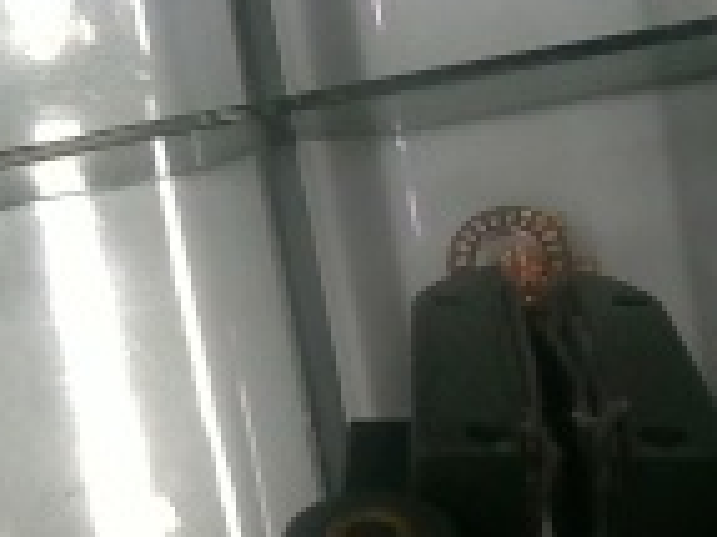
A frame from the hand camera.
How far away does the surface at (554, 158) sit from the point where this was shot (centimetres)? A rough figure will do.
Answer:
12 centimetres
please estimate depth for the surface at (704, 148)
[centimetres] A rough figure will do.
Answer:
12 centimetres
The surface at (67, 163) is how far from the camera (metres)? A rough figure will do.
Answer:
0.12 metres
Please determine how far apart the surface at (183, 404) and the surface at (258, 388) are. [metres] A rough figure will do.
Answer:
0.01 metres
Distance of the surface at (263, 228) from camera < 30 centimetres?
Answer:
yes
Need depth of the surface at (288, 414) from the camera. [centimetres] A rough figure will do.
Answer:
12 centimetres
